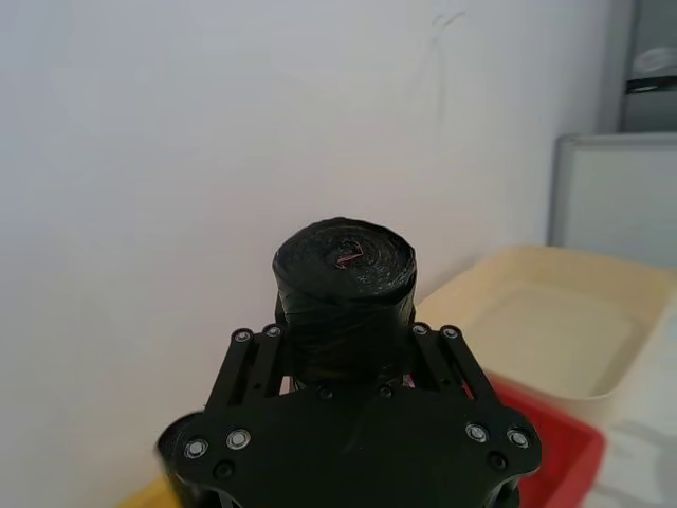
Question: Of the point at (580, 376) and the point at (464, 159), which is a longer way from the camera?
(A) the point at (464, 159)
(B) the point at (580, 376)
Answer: A

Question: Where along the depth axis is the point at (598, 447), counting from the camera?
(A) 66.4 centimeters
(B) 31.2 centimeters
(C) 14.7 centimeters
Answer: B

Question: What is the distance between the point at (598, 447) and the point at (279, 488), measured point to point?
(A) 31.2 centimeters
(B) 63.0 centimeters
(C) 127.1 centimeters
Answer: A

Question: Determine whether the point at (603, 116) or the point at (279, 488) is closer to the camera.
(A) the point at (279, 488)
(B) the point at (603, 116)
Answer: A

